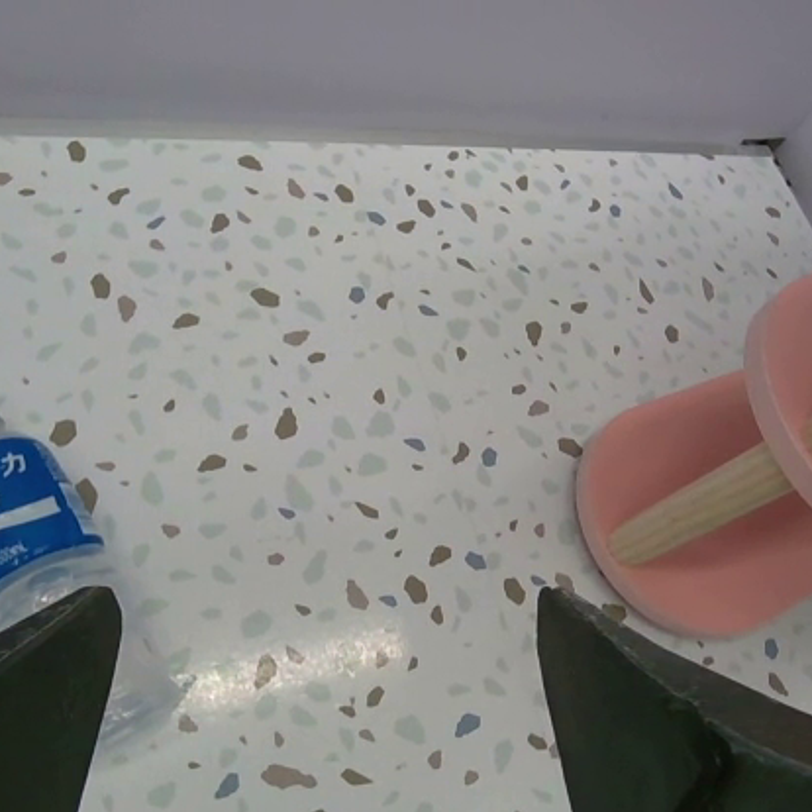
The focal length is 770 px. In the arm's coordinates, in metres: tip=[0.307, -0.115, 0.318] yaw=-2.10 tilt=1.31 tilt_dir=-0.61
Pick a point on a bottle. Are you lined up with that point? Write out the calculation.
Bottle: at (22, 528)
Going straight down, the gripper lands at: (187, 763)
Error right in the image ≈ -0.095 m
Error up in the image ≈ 0.100 m
Image right, in the arm's axes = (cos(yaw), sin(yaw)) = (cos(-2.10), sin(-2.10)) = (-0.505, -0.863)
Image up, in the arm's axes = (-sin(yaw), cos(yaw)) = (0.863, -0.505)
Move = error right × image right + error up × image up = -0.095 × (-0.505, -0.863) + 0.100 × (0.863, -0.505) = (0.134, 0.031) m
Goal = tip + move = (0.307, -0.115) + (0.134, 0.031) = (0.441, -0.084) m
Length of the move = √(0.134² + 0.031²) = 0.138 m
Lined up (within 0.02 m)? 0.138 ≥ 0.02, so no
